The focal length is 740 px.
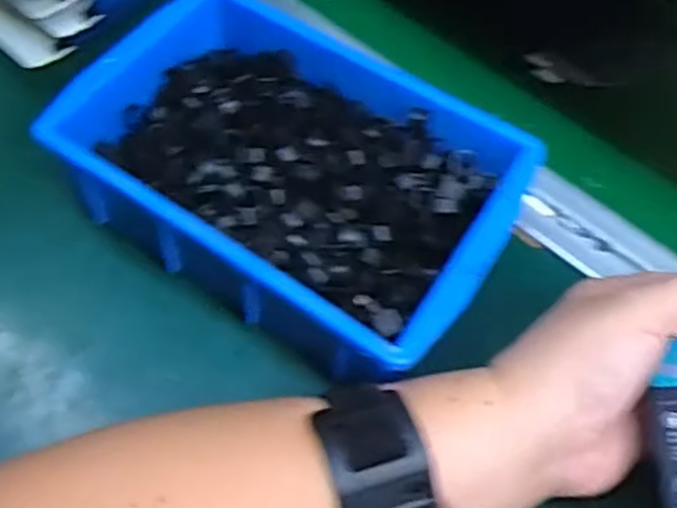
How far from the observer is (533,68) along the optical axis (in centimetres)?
46.4

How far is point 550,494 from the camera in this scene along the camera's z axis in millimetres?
290

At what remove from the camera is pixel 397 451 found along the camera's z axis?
261 mm

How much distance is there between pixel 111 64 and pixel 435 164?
0.560 ft

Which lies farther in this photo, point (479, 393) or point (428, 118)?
point (428, 118)

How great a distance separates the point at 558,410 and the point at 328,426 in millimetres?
84

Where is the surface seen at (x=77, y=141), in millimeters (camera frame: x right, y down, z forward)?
(-125, -54, 342)

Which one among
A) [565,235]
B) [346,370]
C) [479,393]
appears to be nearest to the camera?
[479,393]

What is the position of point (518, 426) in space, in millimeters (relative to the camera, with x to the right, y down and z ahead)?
(64, 61, 276)

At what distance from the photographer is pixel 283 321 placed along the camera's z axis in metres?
0.349

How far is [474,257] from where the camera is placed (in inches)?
12.13

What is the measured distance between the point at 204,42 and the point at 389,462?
0.261m

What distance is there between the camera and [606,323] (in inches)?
11.37

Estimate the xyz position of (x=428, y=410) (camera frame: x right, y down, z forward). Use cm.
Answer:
(3.1, 5.4, 26.8)

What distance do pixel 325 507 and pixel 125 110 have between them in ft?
0.730

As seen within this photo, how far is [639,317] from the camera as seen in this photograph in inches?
11.39

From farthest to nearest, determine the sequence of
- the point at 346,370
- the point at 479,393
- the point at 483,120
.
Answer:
the point at 483,120 > the point at 346,370 > the point at 479,393

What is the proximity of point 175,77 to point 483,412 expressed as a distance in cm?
22.9

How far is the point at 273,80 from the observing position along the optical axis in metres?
0.382

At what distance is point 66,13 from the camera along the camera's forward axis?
419 mm

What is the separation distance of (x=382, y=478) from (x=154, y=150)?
184 mm

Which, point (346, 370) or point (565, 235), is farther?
point (565, 235)
